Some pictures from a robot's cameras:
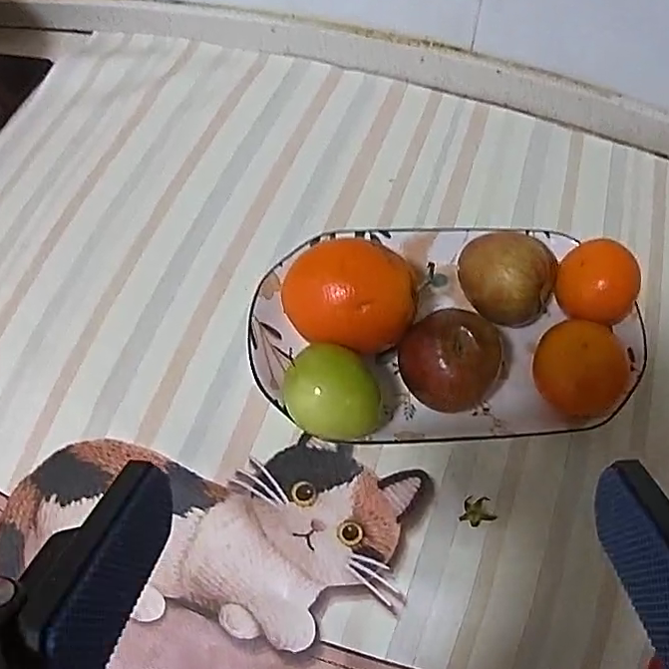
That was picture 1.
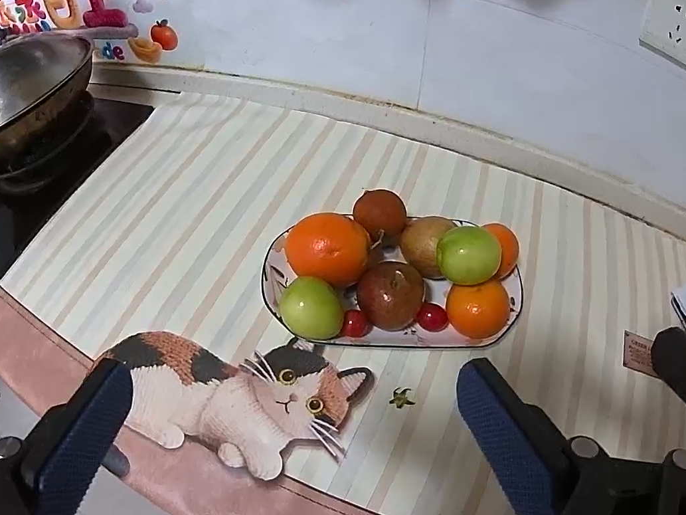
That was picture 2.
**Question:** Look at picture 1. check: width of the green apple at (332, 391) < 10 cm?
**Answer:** yes

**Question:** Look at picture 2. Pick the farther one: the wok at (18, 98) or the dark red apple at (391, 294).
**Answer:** the wok

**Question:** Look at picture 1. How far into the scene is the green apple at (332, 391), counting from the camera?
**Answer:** 33.9 cm

